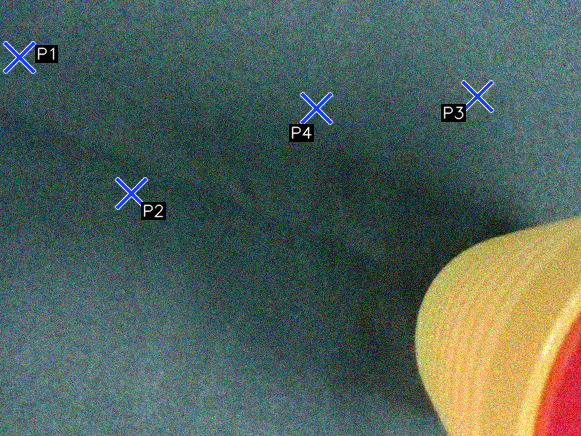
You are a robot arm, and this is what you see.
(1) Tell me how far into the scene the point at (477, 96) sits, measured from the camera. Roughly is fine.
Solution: 16 cm
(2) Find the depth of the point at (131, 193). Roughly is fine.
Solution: 16 cm
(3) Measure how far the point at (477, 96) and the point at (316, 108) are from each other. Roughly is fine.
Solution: 5 cm
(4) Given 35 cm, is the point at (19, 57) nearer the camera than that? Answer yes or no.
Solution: yes
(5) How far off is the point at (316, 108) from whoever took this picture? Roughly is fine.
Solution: 16 cm
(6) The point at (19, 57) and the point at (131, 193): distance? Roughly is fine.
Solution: 5 cm
